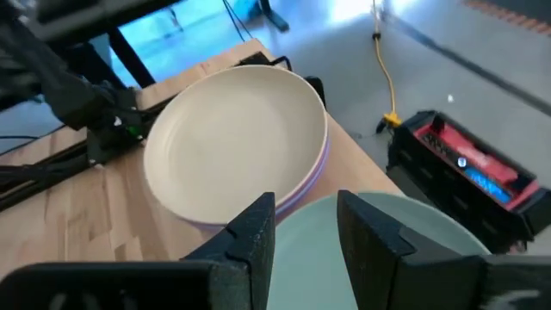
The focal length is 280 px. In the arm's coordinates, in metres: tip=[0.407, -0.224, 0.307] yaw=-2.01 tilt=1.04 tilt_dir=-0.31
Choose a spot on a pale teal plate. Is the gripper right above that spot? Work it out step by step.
Pale teal plate: pixel (311, 283)
Going straight down, the gripper lands at: (332, 292)
Gap right in the image ≈ -0.016 m
Gap up in the image ≈ 0.007 m
Image right, in the arm's axes = (cos(yaw), sin(yaw)) = (cos(-2.01), sin(-2.01)) = (-0.425, -0.905)
Image up, in the arm's axes = (-sin(yaw), cos(yaw)) = (0.905, -0.425)
Move = gap right * image right + gap up * image up = -0.016 * (-0.425, -0.905) + 0.007 * (0.905, -0.425) = (0.013, 0.012) m
Target = tip + move = (0.407, -0.224) + (0.013, 0.012) = (0.420, -0.212) m
Distance to move = sqrt(0.013^2 + 0.012^2) = 0.018 m
Lined up (within 0.02 m)? 0.018 < 0.02, so yes
